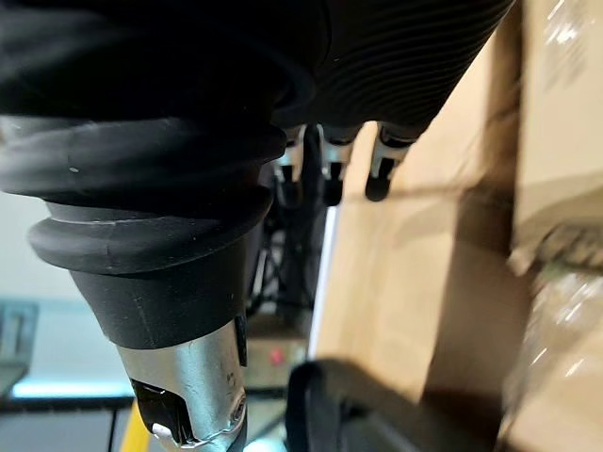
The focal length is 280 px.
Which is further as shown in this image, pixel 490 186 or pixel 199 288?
pixel 490 186

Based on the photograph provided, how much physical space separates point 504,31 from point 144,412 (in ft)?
0.76

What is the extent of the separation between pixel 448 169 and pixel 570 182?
2.60 inches

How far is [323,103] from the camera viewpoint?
7.7cm

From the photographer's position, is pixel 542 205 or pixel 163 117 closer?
pixel 163 117

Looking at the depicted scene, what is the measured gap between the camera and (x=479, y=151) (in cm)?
16.7

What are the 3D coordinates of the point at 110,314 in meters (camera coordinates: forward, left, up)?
(0.065, 0.042, -0.018)

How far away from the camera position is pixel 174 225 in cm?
5.5

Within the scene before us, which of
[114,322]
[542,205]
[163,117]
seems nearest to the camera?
[163,117]

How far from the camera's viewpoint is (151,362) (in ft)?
0.25

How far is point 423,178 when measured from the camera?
199 mm

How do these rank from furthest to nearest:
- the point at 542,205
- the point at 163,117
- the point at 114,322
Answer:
the point at 542,205
the point at 114,322
the point at 163,117

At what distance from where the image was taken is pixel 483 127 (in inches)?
6.43

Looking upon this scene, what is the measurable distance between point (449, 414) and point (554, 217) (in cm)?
11.9

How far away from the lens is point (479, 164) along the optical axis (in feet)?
0.55

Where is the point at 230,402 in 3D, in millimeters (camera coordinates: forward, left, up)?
(91, 20, -52)

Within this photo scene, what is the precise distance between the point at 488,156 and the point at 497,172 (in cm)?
1.1

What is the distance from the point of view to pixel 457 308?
178 mm

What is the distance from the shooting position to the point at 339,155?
5.56 inches

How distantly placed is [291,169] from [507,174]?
0.12 metres

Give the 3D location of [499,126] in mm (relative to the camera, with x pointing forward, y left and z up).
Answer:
(156, -112, 60)

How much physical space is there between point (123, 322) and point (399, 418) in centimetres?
17.0
